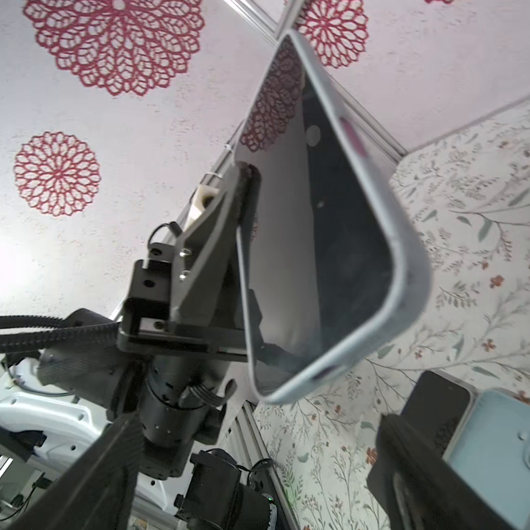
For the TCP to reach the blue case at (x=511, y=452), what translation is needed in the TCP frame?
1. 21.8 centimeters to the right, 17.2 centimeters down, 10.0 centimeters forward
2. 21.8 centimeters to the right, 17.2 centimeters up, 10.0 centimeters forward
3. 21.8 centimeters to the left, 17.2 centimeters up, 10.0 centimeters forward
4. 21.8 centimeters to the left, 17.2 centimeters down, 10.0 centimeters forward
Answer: 1.
